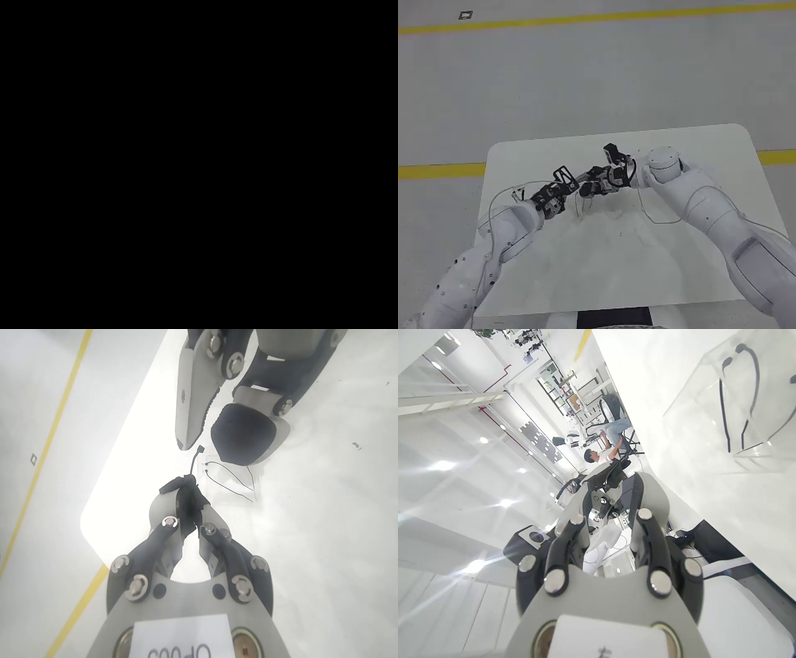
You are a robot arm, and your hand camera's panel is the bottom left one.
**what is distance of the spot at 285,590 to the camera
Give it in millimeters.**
217

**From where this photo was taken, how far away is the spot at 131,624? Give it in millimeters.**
51

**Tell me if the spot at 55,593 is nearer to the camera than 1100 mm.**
No.

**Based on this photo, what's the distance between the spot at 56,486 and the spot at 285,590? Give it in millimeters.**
2378

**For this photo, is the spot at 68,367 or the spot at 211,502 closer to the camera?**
spot at 211,502

